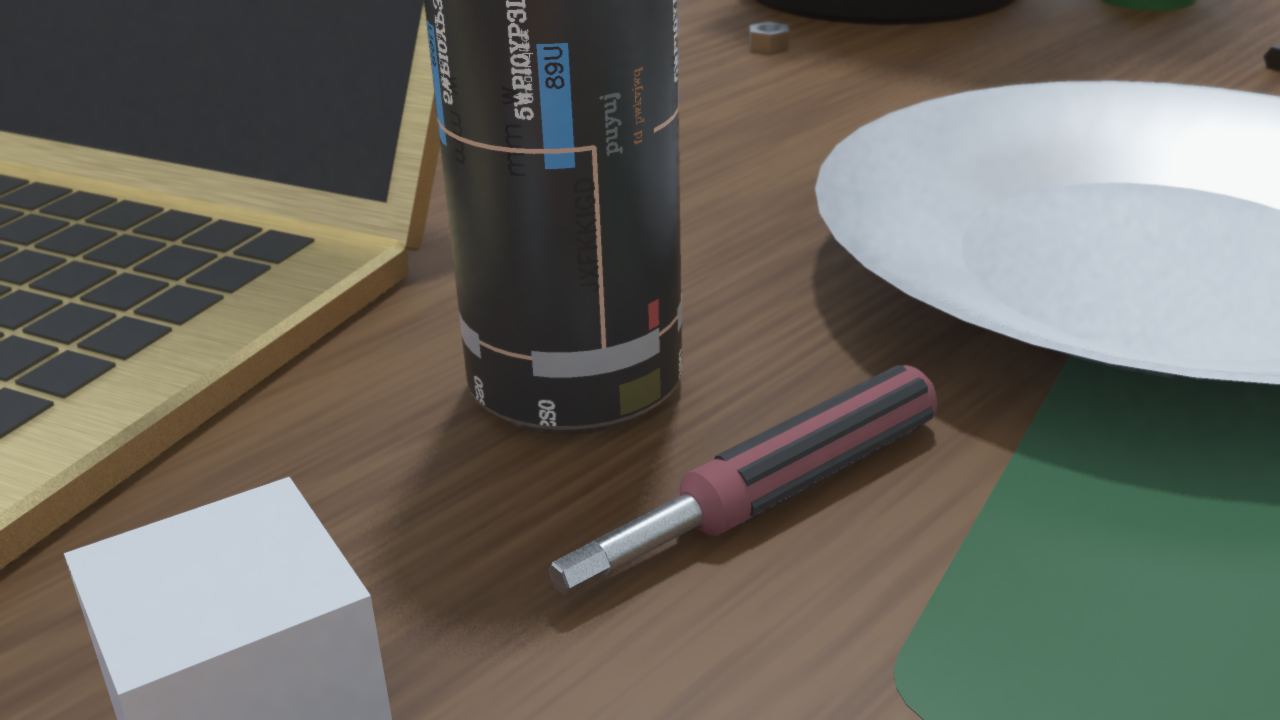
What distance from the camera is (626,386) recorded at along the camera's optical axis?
29.8cm

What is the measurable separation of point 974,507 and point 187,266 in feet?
0.720

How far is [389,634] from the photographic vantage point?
0.248 m

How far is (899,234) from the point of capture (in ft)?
1.197

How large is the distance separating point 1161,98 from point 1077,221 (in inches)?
2.92

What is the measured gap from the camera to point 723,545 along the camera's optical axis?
0.879 ft

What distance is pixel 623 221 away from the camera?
277 mm

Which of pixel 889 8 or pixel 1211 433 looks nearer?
pixel 1211 433

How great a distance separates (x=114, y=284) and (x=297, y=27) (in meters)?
0.095

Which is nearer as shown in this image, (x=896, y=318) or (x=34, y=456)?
(x=34, y=456)

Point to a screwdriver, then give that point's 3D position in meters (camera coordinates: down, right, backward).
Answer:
(765, 471), at (0.023, 0.026, -0.267)

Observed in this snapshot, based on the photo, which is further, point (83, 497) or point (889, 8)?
point (889, 8)

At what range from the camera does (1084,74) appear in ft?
1.692

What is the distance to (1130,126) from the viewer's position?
425 mm

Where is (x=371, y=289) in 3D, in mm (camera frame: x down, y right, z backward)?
(-19, -74, -361)

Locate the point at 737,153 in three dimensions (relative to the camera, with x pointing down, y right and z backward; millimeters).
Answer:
(-72, 34, -454)

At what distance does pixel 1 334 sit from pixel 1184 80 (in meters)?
0.425

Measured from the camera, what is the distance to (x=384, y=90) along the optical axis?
375 mm
